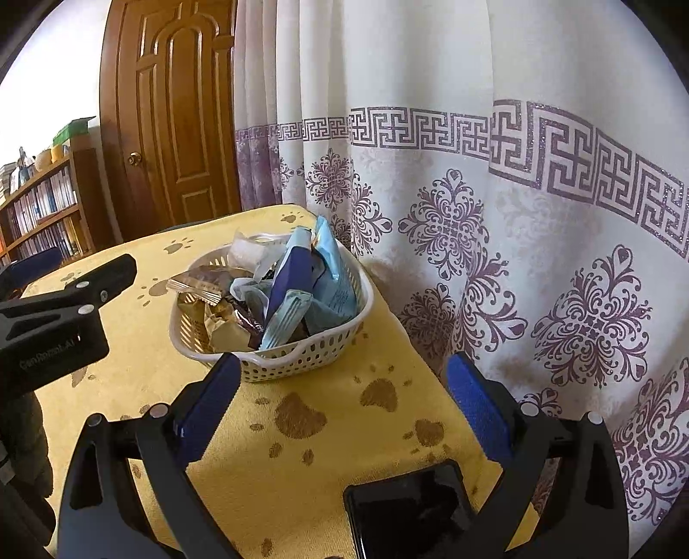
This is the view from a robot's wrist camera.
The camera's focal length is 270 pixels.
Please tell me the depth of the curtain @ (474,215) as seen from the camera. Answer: The curtain @ (474,215) sits about 11.0 inches away.
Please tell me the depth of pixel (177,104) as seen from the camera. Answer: Pixel (177,104) sits about 36.2 inches away.
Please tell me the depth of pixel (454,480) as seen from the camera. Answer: Pixel (454,480) sits about 4.9 inches away.
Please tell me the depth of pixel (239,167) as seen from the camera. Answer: Pixel (239,167) sits about 40.1 inches away.
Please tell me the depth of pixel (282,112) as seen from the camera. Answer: Pixel (282,112) sits about 24.0 inches away.
